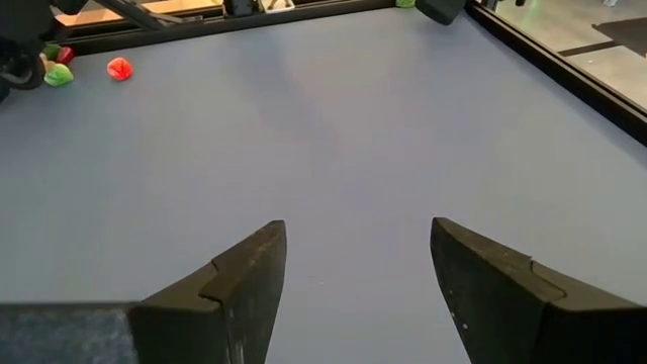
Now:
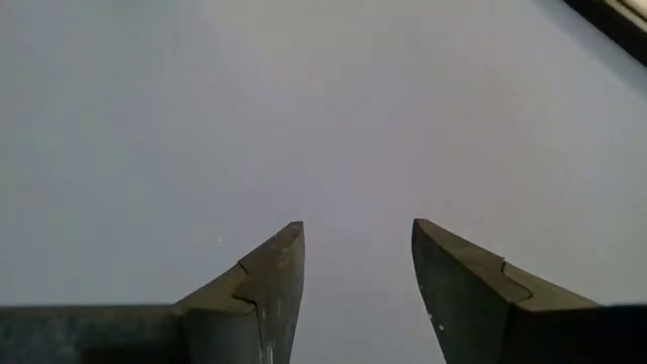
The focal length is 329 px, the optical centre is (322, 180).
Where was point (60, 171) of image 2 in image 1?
[186, 206]
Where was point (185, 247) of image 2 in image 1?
[289, 284]
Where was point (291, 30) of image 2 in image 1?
[381, 121]
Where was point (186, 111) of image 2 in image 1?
[293, 172]
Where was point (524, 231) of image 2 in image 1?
hidden
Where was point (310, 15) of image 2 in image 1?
[396, 111]
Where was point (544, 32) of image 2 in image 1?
[598, 145]
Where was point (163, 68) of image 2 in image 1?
[275, 137]
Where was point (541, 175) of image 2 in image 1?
[611, 264]
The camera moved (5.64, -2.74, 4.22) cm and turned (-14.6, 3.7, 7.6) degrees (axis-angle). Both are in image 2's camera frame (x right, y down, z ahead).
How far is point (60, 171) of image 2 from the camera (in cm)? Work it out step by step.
Same point in image 1: (186, 206)
Lens distortion: small
Corrected for the turn = (186, 206) rotated by (14.6, -3.7, -7.6) degrees = (159, 141)
Disparity in x = 159 - 60 = 99 px
Pixels from centre = 159 - 322 = -163 px
Depth = (focal length * move right - pixels from centre * move ahead) / disparity = (329 * 5.64 - (-163) * 4.22) / 99 = (1855.56 - (-687.86)) / 99 = 2543.42 / 99 = 25.7 cm
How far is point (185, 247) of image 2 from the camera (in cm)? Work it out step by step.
Same point in image 1: (289, 284)
Lens distortion: small
Corrected for the turn = (289, 284) rotated by (14.6, -3.7, -7.6) degrees = (278, 202)
Disparity in x = 278 - 185 = 93 px
Pixels from centre = 278 - 322 = -44 px
Depth = (focal length * move right - pixels from centre * move ahead) / disparity = (329 * 5.64 - (-44) * 4.22) / 93 = (1855.56 - (-185.68)) / 93 = 2041.24 / 93 = 21.9 cm
